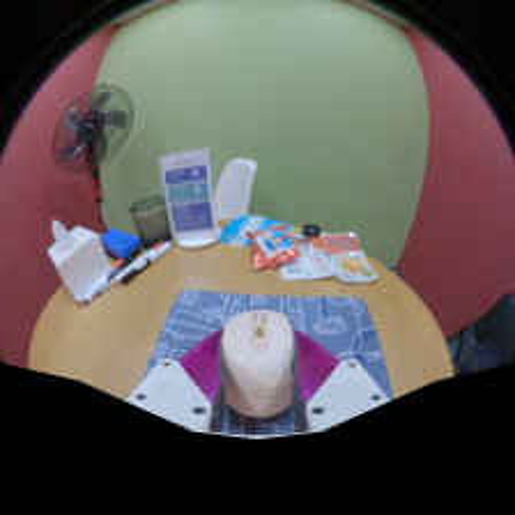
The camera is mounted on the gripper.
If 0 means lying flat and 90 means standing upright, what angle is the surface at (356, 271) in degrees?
approximately 2°
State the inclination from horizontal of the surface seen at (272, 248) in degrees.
approximately 12°
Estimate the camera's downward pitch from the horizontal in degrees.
approximately 36°
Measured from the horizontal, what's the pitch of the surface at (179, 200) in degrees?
approximately 85°
